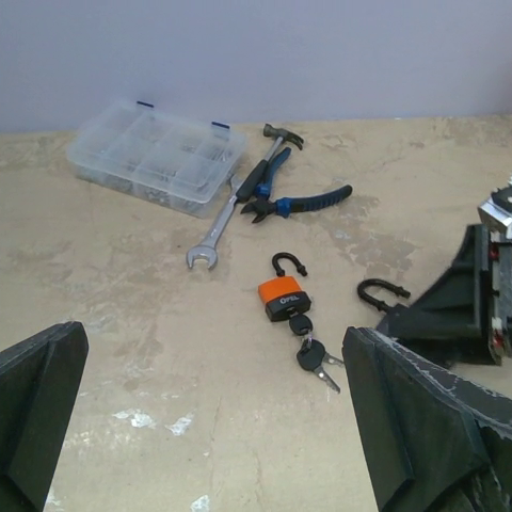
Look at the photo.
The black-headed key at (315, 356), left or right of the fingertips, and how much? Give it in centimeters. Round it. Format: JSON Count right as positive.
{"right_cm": 8}
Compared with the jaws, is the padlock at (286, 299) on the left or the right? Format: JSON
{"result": "right"}
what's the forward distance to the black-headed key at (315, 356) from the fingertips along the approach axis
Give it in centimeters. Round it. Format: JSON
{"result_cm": 15}
